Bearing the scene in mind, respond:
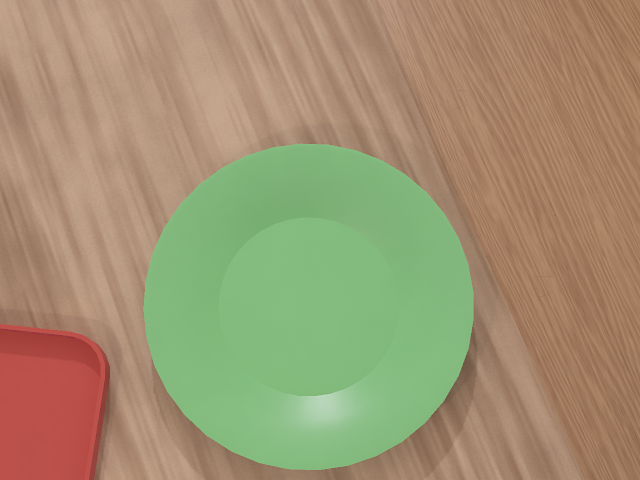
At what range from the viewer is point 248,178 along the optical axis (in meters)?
0.486

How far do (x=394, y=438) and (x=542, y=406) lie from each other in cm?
8.0

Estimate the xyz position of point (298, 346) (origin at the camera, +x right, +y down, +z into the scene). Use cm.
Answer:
(-1.1, 5.4, 47.7)

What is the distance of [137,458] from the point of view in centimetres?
46.8

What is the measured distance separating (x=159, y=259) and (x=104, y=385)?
0.221 feet

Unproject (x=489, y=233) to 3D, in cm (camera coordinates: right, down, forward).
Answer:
(25.4, -1.0, 142.4)

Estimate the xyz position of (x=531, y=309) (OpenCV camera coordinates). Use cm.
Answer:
(31.2, 10.2, 139.8)

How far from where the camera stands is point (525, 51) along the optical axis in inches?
58.71

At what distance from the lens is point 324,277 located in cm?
48.5

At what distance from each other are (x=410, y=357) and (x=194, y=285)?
0.114m

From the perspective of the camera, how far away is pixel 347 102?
1.678 feet

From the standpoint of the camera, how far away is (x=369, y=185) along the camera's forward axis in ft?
1.597

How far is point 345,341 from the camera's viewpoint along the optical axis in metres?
0.478

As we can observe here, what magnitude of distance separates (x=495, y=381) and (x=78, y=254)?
8.78 inches

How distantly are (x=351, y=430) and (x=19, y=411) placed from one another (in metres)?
0.164

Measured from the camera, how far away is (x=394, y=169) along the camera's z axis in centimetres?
48.5

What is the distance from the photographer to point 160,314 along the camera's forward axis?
468 mm

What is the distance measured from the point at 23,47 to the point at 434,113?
1012 mm
